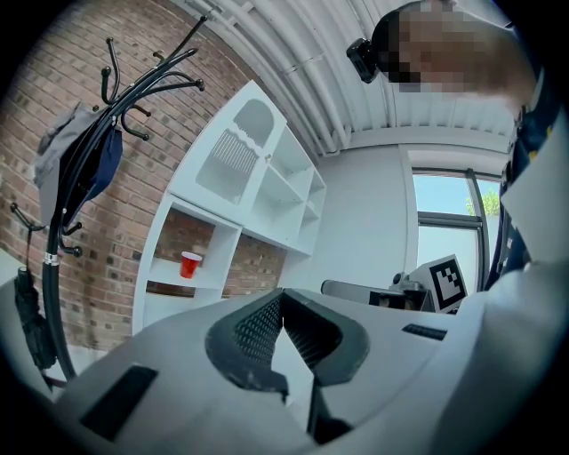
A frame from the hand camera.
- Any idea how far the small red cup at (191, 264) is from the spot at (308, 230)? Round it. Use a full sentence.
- The Euclidean distance from the small red cup at (191, 264) to the spot at (308, 230) measures 89 centimeters.
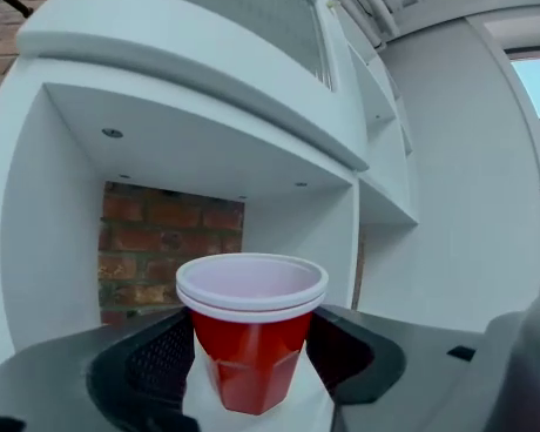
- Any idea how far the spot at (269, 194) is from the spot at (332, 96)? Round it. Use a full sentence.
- The Euclidean distance from the spot at (269, 194) to the spot at (332, 96) measures 16 centimeters.
